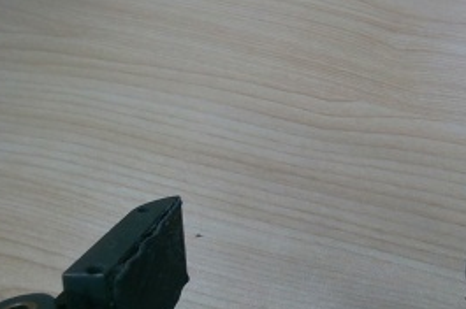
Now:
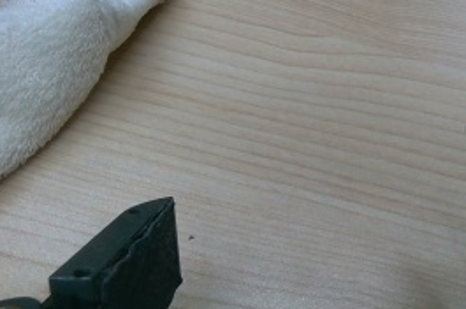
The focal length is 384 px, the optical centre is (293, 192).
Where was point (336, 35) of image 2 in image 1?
[363, 100]
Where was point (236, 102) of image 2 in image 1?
[279, 163]
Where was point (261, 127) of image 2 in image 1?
[302, 185]
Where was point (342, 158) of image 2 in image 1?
[373, 213]
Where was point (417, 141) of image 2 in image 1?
[439, 195]
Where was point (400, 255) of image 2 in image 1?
[428, 299]
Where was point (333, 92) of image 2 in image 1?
[362, 152]
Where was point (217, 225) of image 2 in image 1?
[269, 274]
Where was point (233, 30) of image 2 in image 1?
[272, 98]
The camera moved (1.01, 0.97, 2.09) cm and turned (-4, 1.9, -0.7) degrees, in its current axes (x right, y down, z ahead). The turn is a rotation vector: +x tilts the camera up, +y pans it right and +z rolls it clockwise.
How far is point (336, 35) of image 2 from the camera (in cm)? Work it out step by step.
Match in image 1: (363, 100)
Lens distortion: small
With the camera's turn undone = (363, 100) rotated by (4, -1.9, 0.7) degrees = (352, 73)
Disparity in y = 73 − 35 = 38 px
Pixels from centre = 73 − 192 = -119 px
Depth = (focal length × move down − pixels from centre × move ahead) / disparity = (384 × 0.97 − (-119) × 2.09) / 38 = (372.48 − (-248.71)) / 38 = 621.19 / 38 = 16.3 cm
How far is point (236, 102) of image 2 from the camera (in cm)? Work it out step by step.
Match in image 1: (279, 163)
Lens distortion: small
With the camera's turn undone = (279, 163) rotated by (4, -1.9, 0.7) degrees = (267, 136)
Disparity in y = 136 − 102 = 34 px
Pixels from centre = 136 − 192 = -56 px
Depth = (focal length × move down − pixels from centre × move ahead) / disparity = (384 × 0.97 − (-56) × 2.09) / 34 = (372.48 − (-117.04)) / 34 = 489.52 / 34 = 14.4 cm
